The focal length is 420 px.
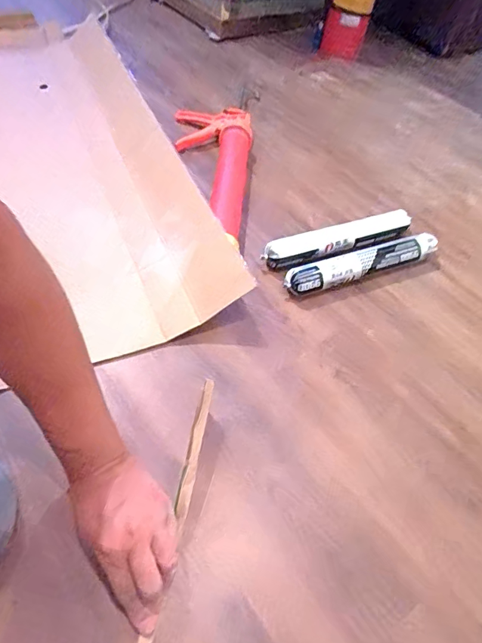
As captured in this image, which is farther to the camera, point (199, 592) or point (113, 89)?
point (113, 89)

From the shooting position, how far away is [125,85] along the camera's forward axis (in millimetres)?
838

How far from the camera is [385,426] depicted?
546 millimetres

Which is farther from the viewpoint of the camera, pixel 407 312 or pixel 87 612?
pixel 407 312

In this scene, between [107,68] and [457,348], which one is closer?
[457,348]

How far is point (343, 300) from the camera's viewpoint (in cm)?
67.8

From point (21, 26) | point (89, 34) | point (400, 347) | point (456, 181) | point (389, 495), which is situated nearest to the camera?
point (389, 495)

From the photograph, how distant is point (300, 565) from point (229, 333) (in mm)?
306

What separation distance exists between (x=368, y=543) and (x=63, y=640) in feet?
1.045

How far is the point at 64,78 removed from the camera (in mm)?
966

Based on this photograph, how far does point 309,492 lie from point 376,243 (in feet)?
1.399

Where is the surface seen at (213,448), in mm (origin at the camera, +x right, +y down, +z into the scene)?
(-33, 155, 516)

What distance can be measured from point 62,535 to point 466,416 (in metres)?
0.516

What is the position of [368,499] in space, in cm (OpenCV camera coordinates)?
(14.9, 20.8, 49.2)

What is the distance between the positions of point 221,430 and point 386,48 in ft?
3.540

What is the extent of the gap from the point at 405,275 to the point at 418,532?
1.317ft

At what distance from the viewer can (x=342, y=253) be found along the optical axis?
2.280ft

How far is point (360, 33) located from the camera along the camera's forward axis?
3.414ft

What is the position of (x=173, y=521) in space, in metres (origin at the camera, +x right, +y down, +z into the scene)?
(-0.066, 0.195, 0.411)

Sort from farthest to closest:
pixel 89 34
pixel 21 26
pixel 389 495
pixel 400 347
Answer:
1. pixel 21 26
2. pixel 89 34
3. pixel 400 347
4. pixel 389 495

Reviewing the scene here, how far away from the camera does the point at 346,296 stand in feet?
2.241

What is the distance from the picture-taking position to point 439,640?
411mm

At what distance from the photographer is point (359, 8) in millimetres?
1055
